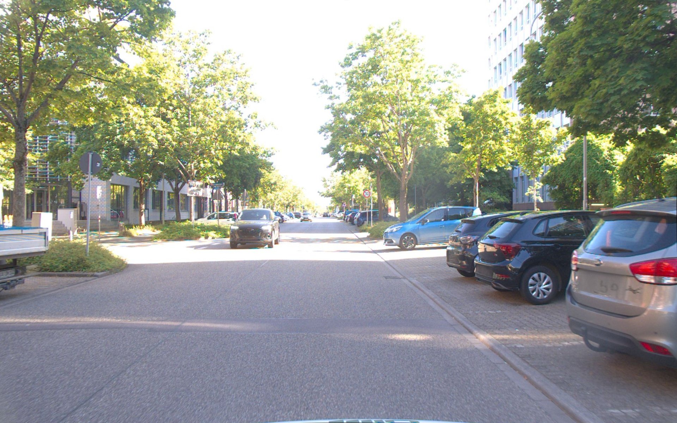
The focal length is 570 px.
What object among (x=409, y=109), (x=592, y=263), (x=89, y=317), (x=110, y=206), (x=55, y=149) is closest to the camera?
(x=592, y=263)

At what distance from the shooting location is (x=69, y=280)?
13307 millimetres

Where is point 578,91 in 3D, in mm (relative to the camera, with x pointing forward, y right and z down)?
(11130, 4587, -2165)

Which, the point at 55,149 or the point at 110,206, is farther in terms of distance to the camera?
the point at 110,206

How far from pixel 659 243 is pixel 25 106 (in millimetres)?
17062

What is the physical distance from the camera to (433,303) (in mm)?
9976

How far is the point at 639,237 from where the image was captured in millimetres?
6027

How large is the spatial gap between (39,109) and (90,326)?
14.5m

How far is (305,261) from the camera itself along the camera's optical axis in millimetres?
18169

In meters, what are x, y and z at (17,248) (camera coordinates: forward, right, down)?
(10.13, -5.81, 0.68)

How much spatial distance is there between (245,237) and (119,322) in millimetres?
15891

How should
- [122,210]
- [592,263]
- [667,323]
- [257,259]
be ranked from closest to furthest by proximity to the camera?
1. [667,323]
2. [592,263]
3. [257,259]
4. [122,210]

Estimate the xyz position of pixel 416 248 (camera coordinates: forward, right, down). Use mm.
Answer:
(23755, 3040, 1601)

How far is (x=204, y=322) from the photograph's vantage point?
26.9 feet

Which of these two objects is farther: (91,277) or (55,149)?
(55,149)

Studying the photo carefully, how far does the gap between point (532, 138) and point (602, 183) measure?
12559 millimetres

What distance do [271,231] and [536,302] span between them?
16.6 m

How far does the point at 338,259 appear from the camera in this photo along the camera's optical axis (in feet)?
63.4

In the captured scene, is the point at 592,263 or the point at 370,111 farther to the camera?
the point at 370,111

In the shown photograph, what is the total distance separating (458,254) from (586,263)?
694cm

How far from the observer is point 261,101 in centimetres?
3958

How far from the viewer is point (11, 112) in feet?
55.9

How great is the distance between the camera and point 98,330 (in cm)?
763
